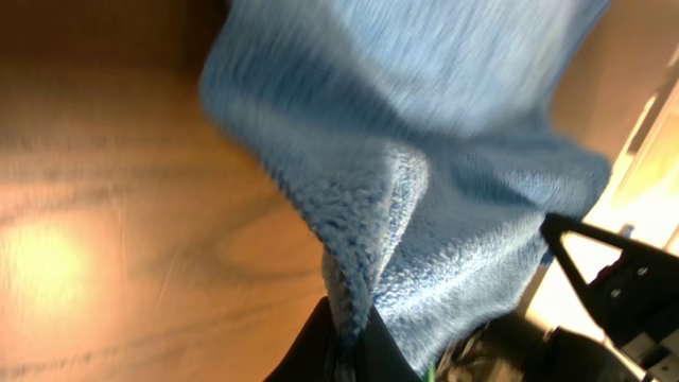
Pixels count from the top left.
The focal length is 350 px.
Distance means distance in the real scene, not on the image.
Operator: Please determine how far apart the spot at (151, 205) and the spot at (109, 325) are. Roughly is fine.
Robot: Roughly 5 cm in a straight line.
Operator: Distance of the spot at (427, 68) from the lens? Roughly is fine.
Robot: Maybe 18 cm.
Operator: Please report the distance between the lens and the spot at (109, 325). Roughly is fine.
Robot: Depth: 13 cm.
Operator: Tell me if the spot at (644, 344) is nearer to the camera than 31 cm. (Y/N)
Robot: Y
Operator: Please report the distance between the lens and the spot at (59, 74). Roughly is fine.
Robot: It's roughly 9 cm from the lens.
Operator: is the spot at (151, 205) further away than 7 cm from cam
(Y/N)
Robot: Y
